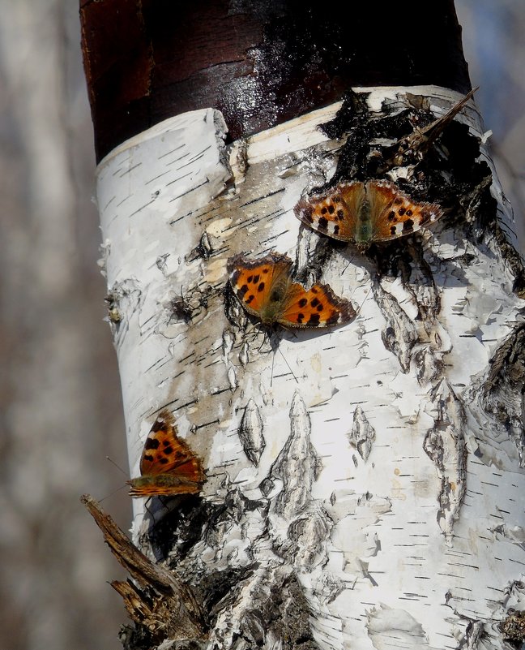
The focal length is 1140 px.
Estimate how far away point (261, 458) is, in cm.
42.8
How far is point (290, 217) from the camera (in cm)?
45.4
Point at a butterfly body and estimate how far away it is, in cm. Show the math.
Position in the image: (365, 213)
Endpoints: (294, 211), (441, 213)
Size in pixels = sqrt((441 - 294)^2 + (213 - 211)^2) = 147 px
Real size: about 5.7 cm
Depth = focal length * real size / size in pixels = 1140 * 5.7 / 147 = 44.2 cm
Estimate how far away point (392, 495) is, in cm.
40.9
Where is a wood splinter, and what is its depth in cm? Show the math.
Position in the image: (153, 587)
Endpoints: (80, 497), (190, 639)
Size in pixels = sqrt((190 - 80)^2 + (639 - 497)^2) = 180 px
Real size: about 6.4 cm
Depth = focal length * real size / size in pixels = 1140 * 6.4 / 180 = 40.5 cm
